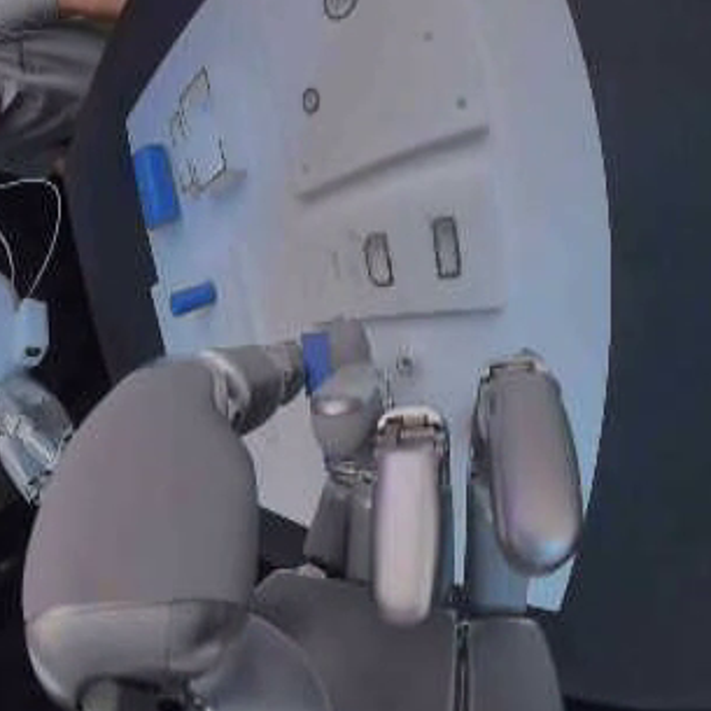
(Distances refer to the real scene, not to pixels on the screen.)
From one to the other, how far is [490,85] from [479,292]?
0.266 ft

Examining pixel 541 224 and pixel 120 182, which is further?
pixel 120 182

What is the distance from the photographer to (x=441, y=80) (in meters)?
0.130

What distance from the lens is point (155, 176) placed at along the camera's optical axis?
225 mm

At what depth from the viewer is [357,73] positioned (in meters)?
0.145

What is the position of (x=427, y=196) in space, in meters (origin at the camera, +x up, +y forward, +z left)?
(0.063, 0.150, -0.037)

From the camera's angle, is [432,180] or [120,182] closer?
[432,180]

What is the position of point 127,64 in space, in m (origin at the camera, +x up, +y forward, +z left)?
(0.295, 0.254, 0.252)

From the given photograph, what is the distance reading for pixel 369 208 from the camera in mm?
167

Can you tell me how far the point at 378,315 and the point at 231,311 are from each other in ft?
0.429

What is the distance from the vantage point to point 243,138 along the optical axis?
0.196 meters

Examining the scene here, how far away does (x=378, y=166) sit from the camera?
15.9 cm

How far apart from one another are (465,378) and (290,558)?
0.261 metres

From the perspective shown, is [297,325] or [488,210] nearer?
[488,210]

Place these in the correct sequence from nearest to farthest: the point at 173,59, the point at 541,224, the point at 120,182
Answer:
1. the point at 541,224
2. the point at 173,59
3. the point at 120,182

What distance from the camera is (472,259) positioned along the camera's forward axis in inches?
5.81

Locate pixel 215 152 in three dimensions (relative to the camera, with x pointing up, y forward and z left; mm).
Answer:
(116, 188, 91)

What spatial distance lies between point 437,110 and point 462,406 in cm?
12.3

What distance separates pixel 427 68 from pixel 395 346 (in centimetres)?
12.1

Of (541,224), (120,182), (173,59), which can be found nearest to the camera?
(541,224)

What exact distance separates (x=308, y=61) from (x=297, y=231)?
0.086 metres

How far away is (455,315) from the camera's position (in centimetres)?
16.5

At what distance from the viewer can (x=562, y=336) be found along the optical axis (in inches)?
5.56
